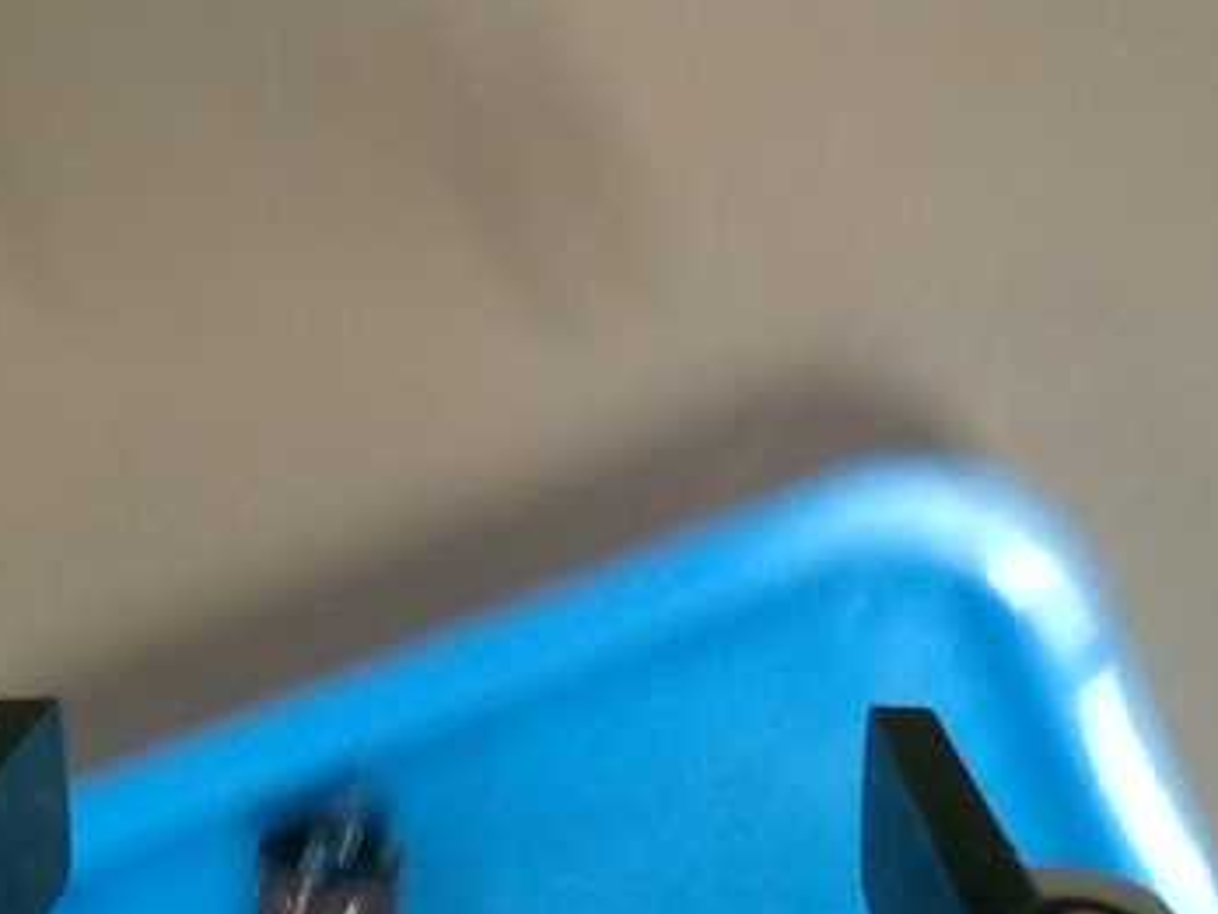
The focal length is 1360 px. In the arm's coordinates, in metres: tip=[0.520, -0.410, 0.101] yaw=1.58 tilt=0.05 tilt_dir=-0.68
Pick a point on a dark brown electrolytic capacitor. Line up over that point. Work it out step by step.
Dark brown electrolytic capacitor: at (323, 866)
Where the gripper would land: (515, 511)
Gap right in the image: about -0.037 m
Gap up in the image: about -0.062 m
Image right, in the arm's axes = (cos(yaw), sin(yaw)) = (cos(1.58), sin(1.58)) = (-0.009, 1.000)
Image up, in the arm's axes = (-sin(yaw), cos(yaw)) = (-1.000, -0.009)
Move = gap right * image right + gap up * image up = -0.037 * (-0.009, 1.000) + (-0.062) * (-1.000, -0.009) = (0.062, -0.036) m
Target = tip + move = (0.520, -0.410) + (0.062, -0.036) = (0.582, -0.446) m
Length of the move = sqrt(0.062^2 + (-0.036)^2) = 0.072 m
Lined up before the move (within 0.02 m)? 0.072 >= 0.02, so no
